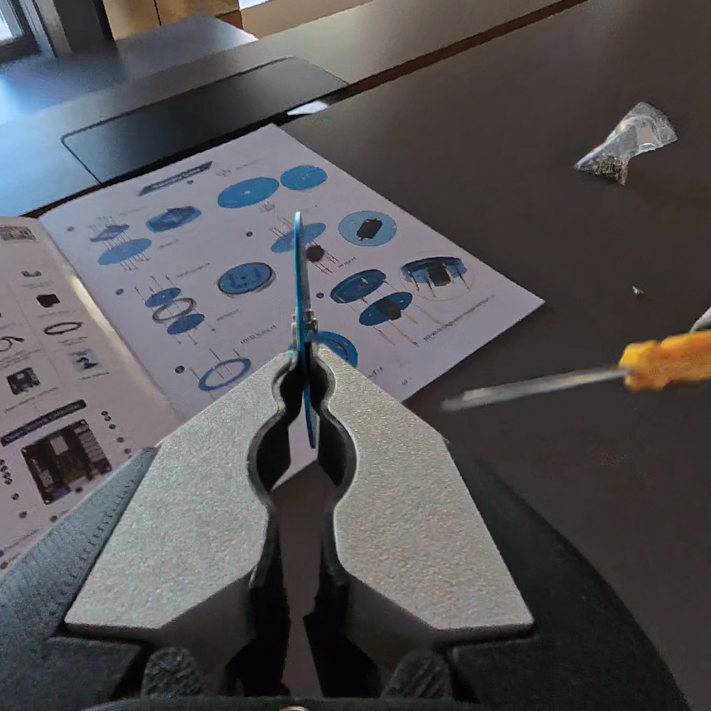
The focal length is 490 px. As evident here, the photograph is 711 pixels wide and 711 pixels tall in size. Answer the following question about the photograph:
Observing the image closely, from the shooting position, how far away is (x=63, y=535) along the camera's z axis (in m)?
0.07

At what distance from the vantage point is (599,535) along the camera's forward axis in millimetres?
215

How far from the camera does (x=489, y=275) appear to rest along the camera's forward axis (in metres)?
0.32

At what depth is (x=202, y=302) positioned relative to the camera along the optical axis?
11.75 inches

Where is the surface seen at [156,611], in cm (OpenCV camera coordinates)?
(-2.7, 3.5, 6.1)

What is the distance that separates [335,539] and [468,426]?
0.18 meters

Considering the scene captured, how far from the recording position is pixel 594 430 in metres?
0.25

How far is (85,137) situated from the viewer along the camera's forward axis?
0.43 m

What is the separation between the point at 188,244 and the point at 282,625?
0.25m

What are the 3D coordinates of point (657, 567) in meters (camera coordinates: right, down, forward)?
(0.122, 0.089, 0.208)

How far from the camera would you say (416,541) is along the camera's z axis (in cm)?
7.5

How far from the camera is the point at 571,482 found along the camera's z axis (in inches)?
9.11

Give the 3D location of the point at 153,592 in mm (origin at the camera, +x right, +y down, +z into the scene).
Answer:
(-29, 34, 64)

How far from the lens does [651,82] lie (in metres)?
0.50
